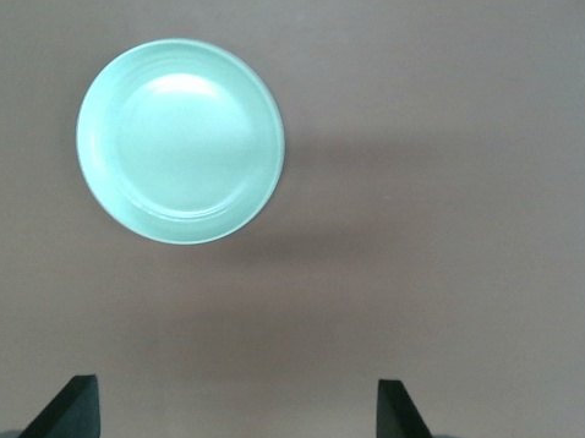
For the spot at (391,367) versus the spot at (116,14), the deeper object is the spot at (391,367).
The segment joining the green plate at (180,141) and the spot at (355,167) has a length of 0.180 metres.
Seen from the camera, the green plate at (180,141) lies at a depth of 0.473 metres.
